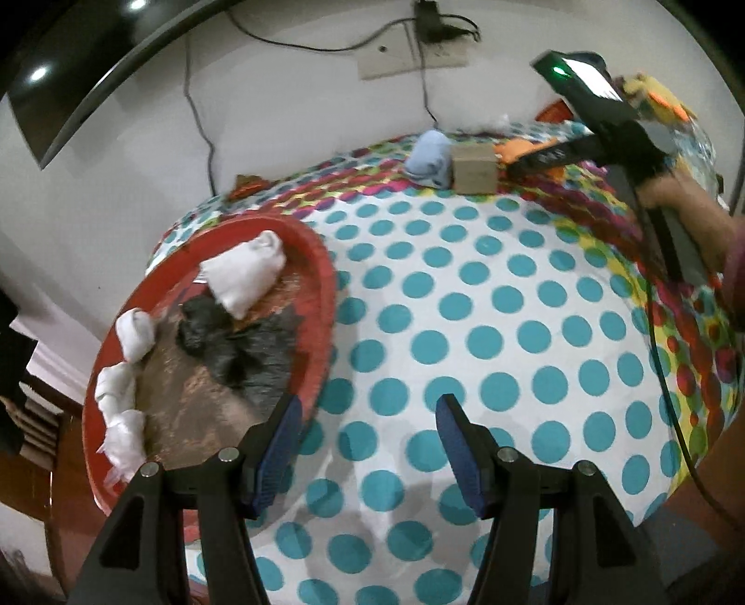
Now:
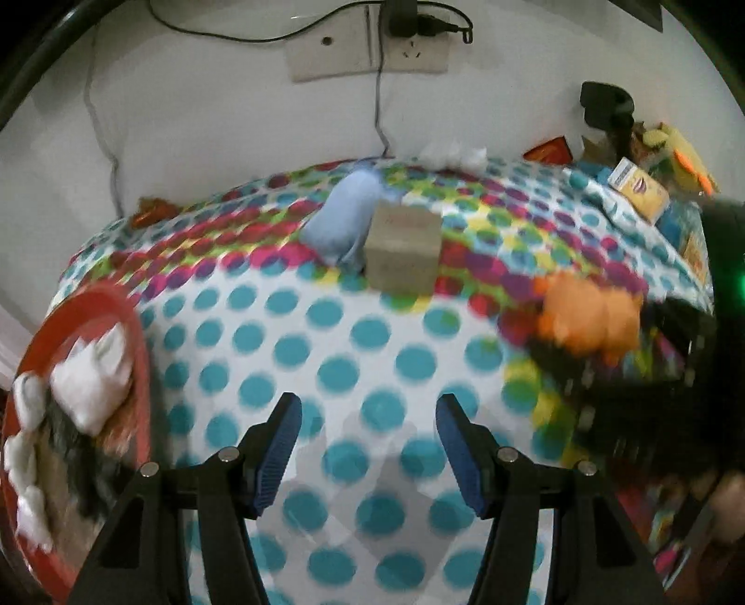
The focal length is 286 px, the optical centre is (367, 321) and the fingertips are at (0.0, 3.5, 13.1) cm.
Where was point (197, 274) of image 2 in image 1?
[320, 208]
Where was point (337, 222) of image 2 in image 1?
[428, 155]
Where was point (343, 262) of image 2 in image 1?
[436, 180]
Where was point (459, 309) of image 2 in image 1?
[515, 199]
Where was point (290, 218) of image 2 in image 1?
[383, 169]
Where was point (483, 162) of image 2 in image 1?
[507, 124]
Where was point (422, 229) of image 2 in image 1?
[483, 152]
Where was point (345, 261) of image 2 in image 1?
[437, 180]
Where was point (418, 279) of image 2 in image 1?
[487, 185]
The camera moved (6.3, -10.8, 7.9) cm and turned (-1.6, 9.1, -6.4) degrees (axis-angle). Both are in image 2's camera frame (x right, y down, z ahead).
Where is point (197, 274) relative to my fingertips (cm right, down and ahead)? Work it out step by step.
Match in image 1: (320, 208)
Lens distortion: too large to triangulate
Estimated depth ≈ 22.1 cm
Right of the camera ≈ -15.2 cm
Down from the camera ≈ -4.1 cm
From the fingertips = (right, down, depth) − fingertips = (-15.2, -4.1, 22.1) − (0.0, 3.5, 13.1) = (-15.2, -7.6, 9.0) cm
Would the fingertips close on that exact spot? no
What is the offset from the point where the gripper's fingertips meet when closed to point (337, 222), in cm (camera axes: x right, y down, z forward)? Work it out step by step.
Match in image 1: (428, 155)
Lens distortion: too large to triangulate
Estimated depth ≈ 18.1 cm
Right of the camera ≈ -2.0 cm
Down from the camera ≈ -6.6 cm
From the fingertips = (right, down, depth) − fingertips = (-2.0, -6.6, 18.1) − (0.0, 3.5, 13.1) = (-2.0, -10.1, 5.0) cm
Would the fingertips close on that exact spot? no
